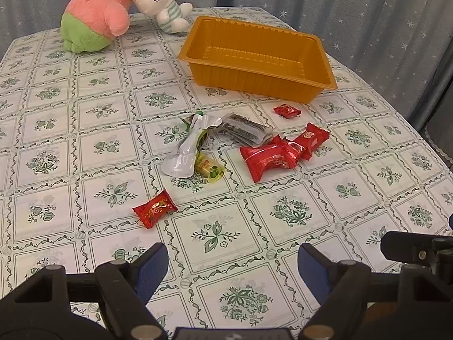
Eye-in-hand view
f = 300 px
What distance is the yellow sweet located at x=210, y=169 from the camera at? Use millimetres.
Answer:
Looks like 383 mm.
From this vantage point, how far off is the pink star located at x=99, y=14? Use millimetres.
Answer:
The pink star located at x=99, y=14 sits about 492 mm away.
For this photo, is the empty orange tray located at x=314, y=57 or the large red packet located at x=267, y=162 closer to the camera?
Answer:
It's the large red packet.
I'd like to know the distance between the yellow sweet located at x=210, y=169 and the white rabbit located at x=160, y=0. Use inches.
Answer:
I'd say 17.7 in.
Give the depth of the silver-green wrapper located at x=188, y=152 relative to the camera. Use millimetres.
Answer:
Around 382 mm.
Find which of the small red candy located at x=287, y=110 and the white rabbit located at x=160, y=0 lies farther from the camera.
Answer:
That would be the white rabbit.
